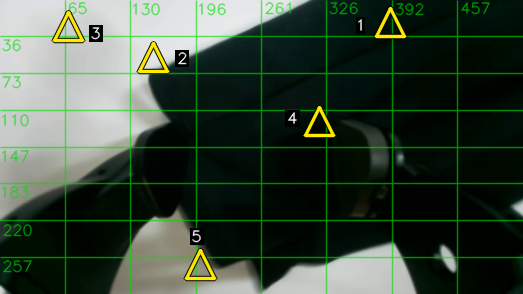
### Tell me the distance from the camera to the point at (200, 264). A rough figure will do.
About 15 centimeters

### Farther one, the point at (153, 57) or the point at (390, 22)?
The point at (153, 57)

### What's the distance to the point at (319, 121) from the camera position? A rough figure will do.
About 11 centimeters

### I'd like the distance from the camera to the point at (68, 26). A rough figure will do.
About 13 centimeters

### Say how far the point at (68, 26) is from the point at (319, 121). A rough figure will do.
About 16 centimeters

